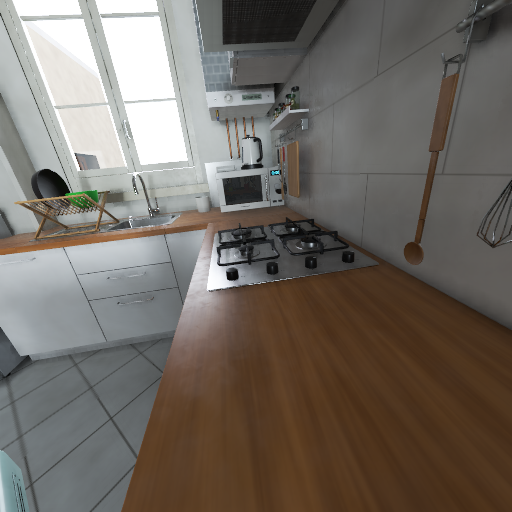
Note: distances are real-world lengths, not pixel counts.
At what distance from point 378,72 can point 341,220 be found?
46.2cm

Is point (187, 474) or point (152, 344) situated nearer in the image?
point (187, 474)

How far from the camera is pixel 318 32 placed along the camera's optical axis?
86.2 centimetres

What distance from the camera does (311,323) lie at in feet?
1.411

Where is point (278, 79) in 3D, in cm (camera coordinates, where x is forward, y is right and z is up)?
(123.0, 13.0, 101.7)

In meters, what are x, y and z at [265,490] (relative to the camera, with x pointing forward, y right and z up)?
(0.214, 0.010, -0.235)

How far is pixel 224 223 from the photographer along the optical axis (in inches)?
52.87

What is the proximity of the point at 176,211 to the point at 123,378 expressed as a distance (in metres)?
1.362

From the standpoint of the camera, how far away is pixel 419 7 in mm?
445

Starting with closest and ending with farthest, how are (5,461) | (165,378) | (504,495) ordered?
1. (504,495)
2. (165,378)
3. (5,461)

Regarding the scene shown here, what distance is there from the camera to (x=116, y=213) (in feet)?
6.300

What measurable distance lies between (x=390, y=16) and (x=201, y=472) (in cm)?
94.3

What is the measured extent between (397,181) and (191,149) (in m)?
1.723

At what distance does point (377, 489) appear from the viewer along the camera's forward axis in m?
0.207

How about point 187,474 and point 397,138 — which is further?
point 397,138

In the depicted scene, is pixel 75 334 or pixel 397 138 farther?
pixel 75 334

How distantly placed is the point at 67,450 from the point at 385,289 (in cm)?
164.0

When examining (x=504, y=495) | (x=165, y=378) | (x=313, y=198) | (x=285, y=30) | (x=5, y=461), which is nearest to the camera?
(x=504, y=495)

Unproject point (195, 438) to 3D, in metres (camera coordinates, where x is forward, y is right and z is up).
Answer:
(0.262, -0.074, -0.224)

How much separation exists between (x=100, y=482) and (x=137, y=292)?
0.954 metres

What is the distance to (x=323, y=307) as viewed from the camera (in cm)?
47.4

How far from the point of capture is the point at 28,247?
1298 millimetres

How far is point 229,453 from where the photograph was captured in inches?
9.63
